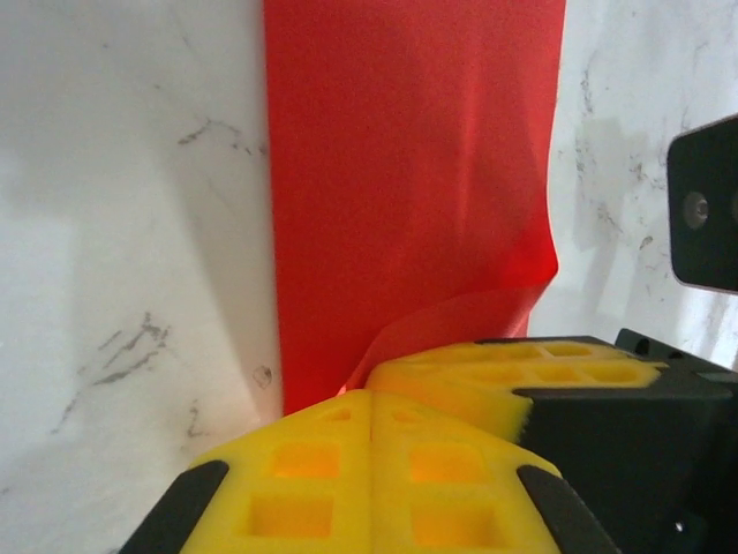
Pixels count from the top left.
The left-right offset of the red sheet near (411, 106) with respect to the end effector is 0.008 metres right.
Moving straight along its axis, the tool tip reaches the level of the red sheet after 0.037 metres.
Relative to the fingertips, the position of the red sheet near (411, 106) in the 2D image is higher.
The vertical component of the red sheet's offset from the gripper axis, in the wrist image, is 0.056 metres up.
